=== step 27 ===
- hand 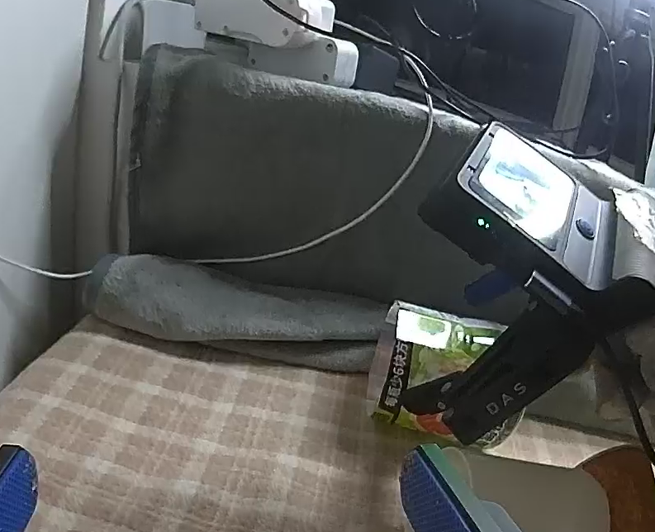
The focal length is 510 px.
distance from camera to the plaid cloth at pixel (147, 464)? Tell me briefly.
Its depth is about 24.9 cm.
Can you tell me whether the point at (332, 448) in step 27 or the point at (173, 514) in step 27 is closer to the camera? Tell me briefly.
Going with the point at (173, 514) in step 27.
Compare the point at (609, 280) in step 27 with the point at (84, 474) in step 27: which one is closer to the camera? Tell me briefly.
That's the point at (609, 280) in step 27.
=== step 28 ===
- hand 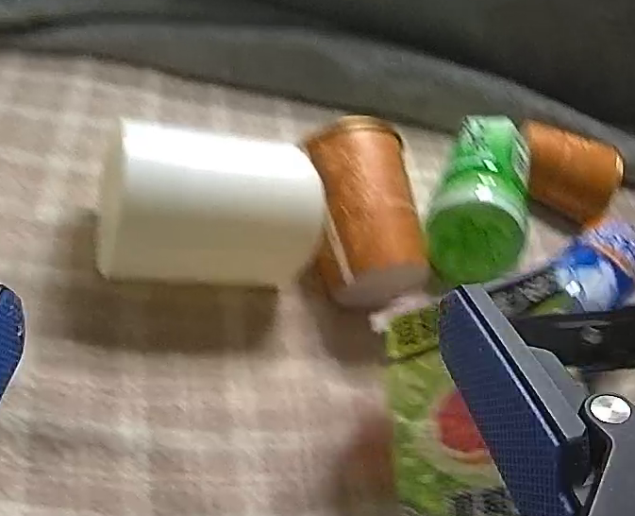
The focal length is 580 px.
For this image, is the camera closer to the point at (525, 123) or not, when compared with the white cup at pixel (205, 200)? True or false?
False.
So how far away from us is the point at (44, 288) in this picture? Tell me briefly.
The depth is 24.8 cm.
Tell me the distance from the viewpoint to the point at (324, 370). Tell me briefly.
Around 28.8 cm.
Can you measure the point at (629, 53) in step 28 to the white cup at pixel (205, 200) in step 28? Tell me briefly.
About 49.0 cm apart.
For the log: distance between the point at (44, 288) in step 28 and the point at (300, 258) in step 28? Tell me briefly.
Somewhere around 12.1 cm.
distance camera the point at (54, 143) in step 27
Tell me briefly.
34.6 cm, roughly.
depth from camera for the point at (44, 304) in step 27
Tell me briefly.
I'd estimate 38.1 cm.
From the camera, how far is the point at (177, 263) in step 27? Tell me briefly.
It's about 38.2 cm away.
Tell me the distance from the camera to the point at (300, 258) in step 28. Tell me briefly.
It's about 27.7 cm away.
